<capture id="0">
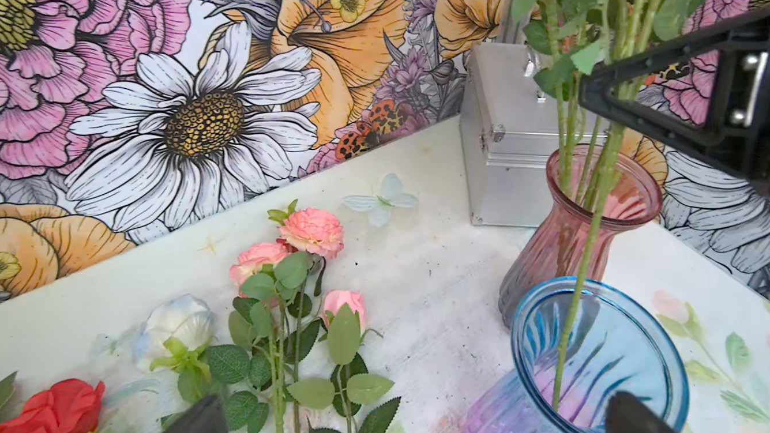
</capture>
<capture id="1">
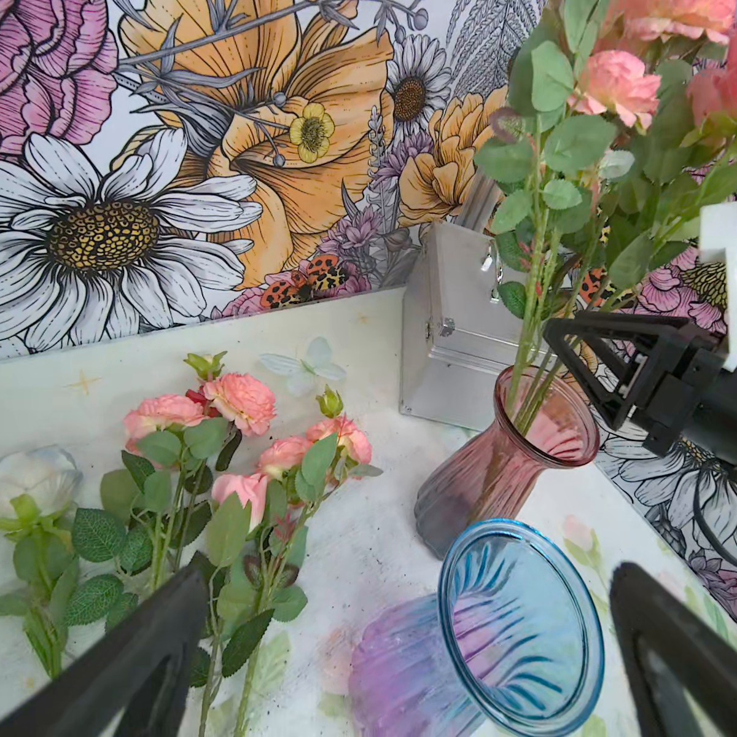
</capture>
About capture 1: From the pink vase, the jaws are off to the left as seen in the photo.
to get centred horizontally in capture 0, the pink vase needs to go left.
